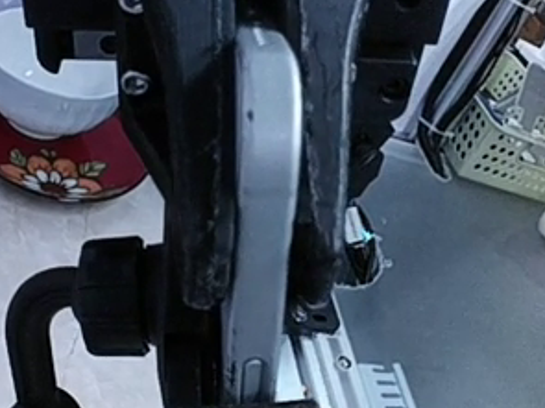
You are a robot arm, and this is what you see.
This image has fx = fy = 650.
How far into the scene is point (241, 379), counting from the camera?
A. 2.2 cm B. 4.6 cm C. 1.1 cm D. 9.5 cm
D. 9.5 cm
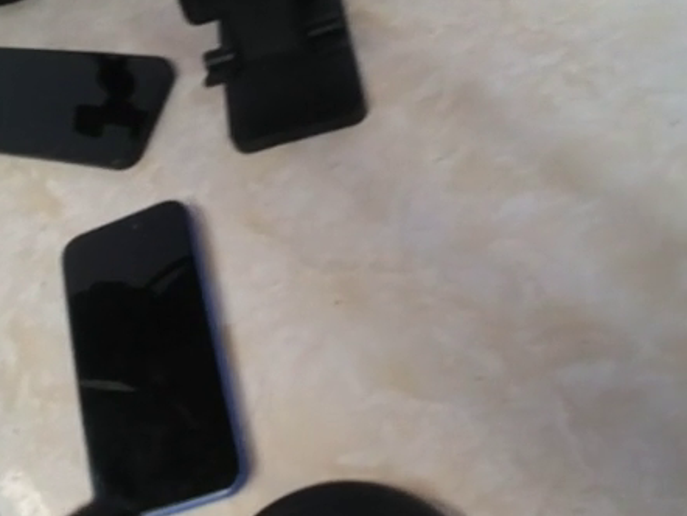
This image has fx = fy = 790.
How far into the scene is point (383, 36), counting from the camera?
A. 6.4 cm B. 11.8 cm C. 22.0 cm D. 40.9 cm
D. 40.9 cm
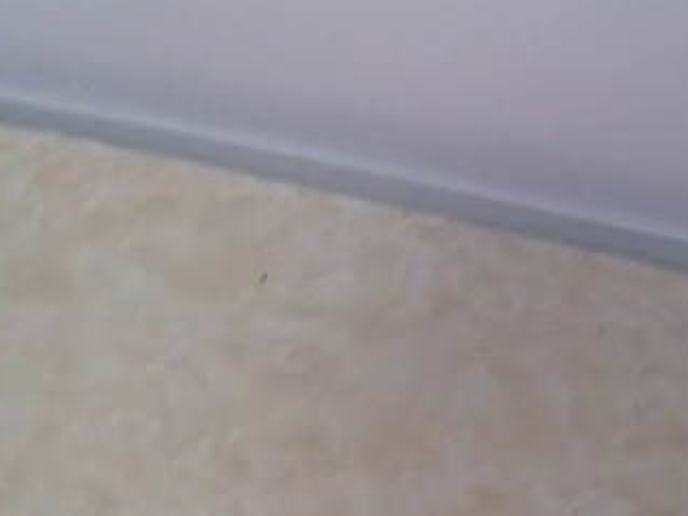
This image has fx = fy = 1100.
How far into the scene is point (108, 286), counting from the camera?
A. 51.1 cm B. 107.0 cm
A. 51.1 cm
